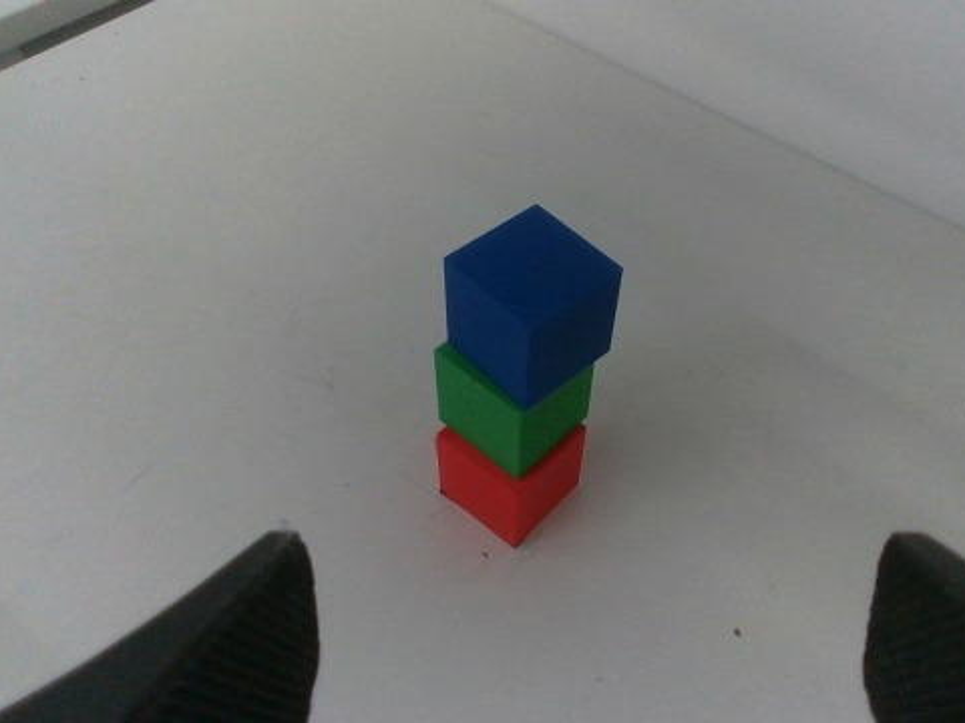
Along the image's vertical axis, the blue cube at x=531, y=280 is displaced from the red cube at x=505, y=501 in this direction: up.
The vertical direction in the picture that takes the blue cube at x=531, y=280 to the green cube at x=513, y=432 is down.
